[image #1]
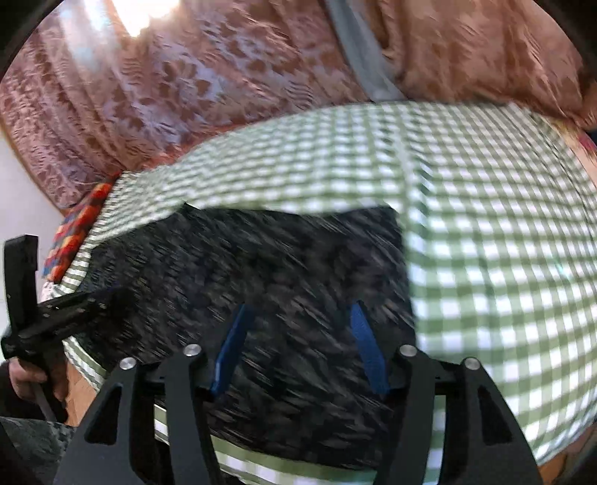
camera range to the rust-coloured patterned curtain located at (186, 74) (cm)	35.1
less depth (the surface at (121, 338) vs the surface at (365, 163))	surface at (121, 338)
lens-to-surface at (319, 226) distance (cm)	20.7
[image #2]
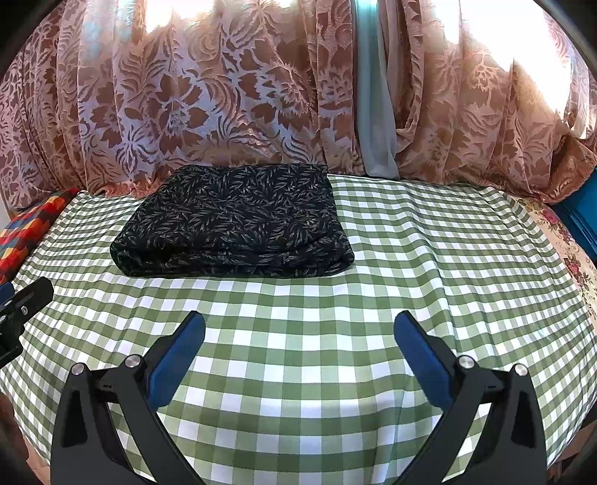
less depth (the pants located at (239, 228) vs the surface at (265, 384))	surface at (265, 384)
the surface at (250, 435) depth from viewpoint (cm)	11.7
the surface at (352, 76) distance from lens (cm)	29.2
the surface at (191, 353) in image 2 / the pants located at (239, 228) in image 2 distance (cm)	16.2
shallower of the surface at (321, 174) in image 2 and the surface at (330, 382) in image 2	surface at (330, 382) in image 2
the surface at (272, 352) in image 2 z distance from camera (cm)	17.3
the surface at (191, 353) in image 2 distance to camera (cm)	9.0
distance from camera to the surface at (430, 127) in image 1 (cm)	29.0
